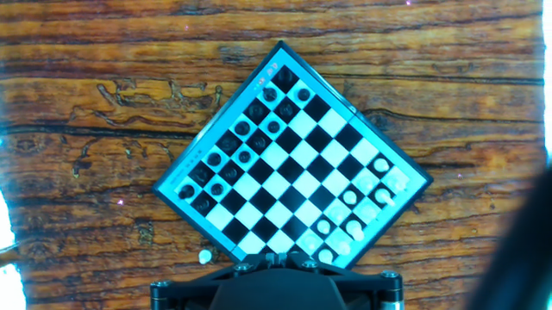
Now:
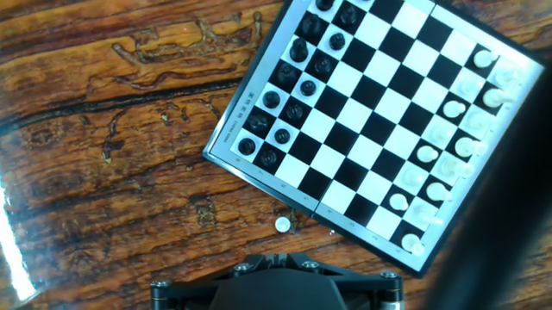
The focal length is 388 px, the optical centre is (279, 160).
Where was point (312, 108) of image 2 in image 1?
[245, 172]
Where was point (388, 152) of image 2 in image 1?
[296, 218]
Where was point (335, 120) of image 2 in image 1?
[261, 185]
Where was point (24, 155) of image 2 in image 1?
[7, 156]
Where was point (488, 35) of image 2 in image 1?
[389, 148]
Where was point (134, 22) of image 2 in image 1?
[119, 71]
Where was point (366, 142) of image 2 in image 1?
[281, 207]
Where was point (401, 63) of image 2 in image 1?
[319, 154]
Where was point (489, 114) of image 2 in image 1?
[377, 207]
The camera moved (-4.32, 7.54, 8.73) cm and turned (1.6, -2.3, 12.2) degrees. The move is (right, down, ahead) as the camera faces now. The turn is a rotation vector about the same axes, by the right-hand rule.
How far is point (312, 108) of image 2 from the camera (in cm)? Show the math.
Match in image 1: (245, 172)
Lens distortion: small
Corrected for the turn = (245, 172) rotated by (-1.6, 2.3, -12.2) degrees = (265, 188)
Disparity in y = 188 - 108 = 80 px
Pixels from centre = 188 - 160 = 28 px
Depth = (focal length × move down - pixels from centre × move ahead) / disparity = (388 × 7.54 - 28 × 8.73) / 80 = (2925.52 - 244.44) / 80 = 2681.08 / 80 = 33.5 cm
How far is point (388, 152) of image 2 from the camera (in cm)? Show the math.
Match in image 1: (296, 218)
Lens distortion: small
Corrected for the turn = (296, 218) rotated by (-1.6, 2.3, -12.2) degrees = (325, 223)
Disparity in y = 223 - 152 = 71 px
Pixels from centre = 223 - 160 = 63 px
Depth = (focal length × move down - pixels from centre × move ahead) / disparity = (388 × 7.54 - 63 × 8.73) / 71 = (2925.52 - 549.99) / 71 = 2375.53 / 71 = 33.5 cm
